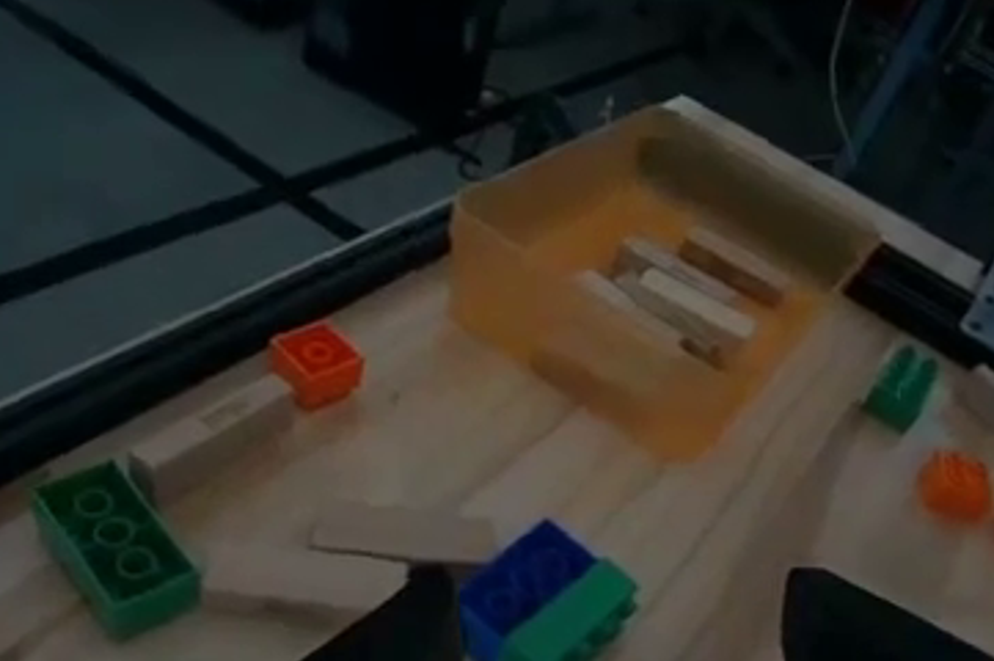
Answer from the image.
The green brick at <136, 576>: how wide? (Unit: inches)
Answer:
1.4 in.
